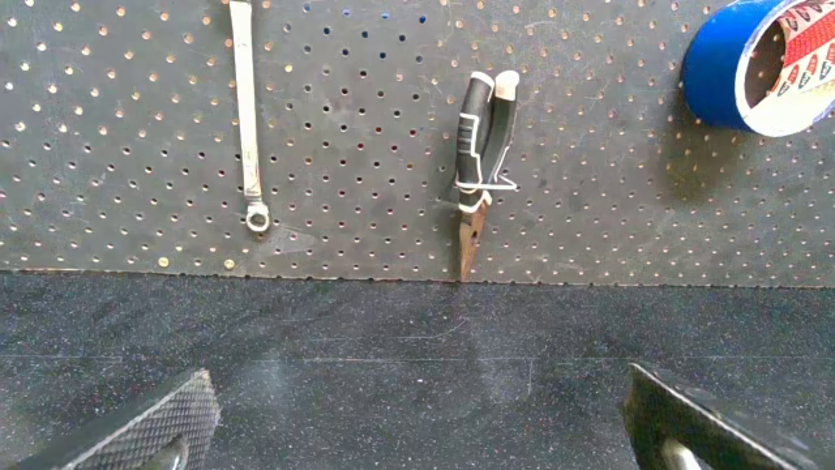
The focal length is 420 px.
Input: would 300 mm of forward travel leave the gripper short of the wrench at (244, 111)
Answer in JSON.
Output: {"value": false}
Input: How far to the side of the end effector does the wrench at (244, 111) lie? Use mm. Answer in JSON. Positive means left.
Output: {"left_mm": 131}
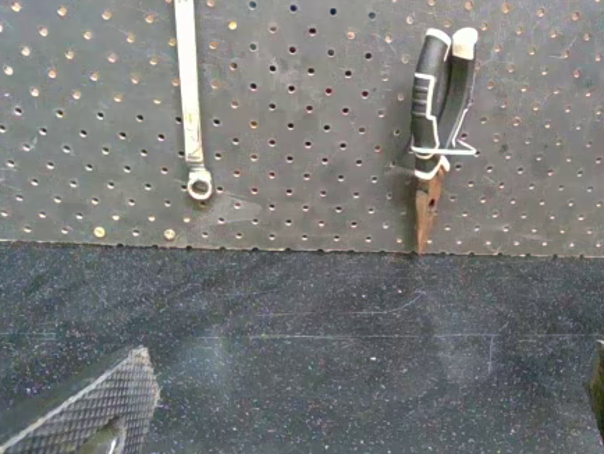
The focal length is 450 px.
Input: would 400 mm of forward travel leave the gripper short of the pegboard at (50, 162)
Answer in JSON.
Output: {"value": false}
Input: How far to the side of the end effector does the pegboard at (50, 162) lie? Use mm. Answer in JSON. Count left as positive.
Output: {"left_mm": 234}
